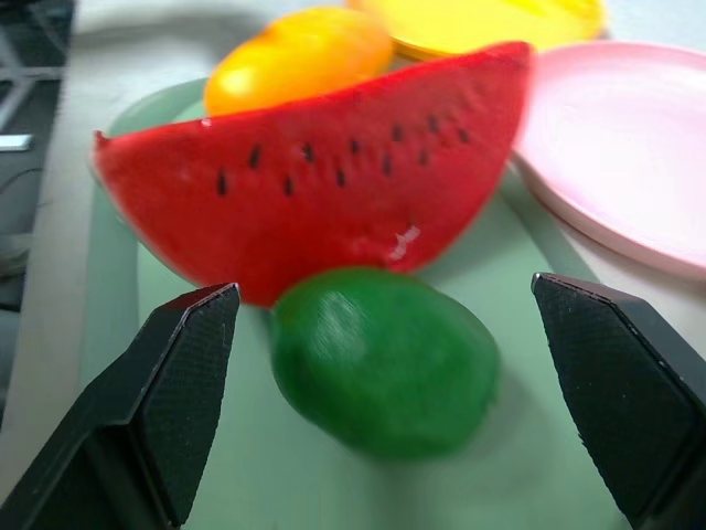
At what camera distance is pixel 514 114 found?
15.7cm

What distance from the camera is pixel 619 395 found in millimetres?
71

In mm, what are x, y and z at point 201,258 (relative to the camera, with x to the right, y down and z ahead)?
(-44, -2, 132)

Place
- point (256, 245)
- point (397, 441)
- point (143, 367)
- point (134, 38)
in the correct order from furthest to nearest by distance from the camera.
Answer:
point (134, 38), point (256, 245), point (397, 441), point (143, 367)

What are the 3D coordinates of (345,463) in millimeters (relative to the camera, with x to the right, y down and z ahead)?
(0, 62, 135)

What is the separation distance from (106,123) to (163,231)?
17.3cm

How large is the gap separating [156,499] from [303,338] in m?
0.06

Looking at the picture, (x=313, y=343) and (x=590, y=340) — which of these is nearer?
(x=590, y=340)

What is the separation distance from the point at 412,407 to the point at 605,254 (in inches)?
5.36

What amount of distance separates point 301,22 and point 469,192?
12.6 centimetres

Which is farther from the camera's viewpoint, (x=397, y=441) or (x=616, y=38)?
(x=616, y=38)

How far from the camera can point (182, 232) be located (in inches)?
5.00

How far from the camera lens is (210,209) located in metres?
0.13

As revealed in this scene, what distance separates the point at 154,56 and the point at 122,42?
0.04 metres

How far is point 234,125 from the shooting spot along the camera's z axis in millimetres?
120

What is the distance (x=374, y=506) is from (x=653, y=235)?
0.559ft

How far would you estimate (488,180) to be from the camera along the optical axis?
16.3 centimetres

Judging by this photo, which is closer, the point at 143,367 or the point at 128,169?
the point at 143,367

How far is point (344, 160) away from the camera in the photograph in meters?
0.14

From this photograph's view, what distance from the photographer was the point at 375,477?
134 mm

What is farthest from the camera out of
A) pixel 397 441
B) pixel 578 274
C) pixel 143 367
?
pixel 578 274

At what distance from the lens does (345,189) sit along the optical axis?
0.14 m

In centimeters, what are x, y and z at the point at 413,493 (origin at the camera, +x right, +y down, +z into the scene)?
(2.0, 6.9, 13.1)
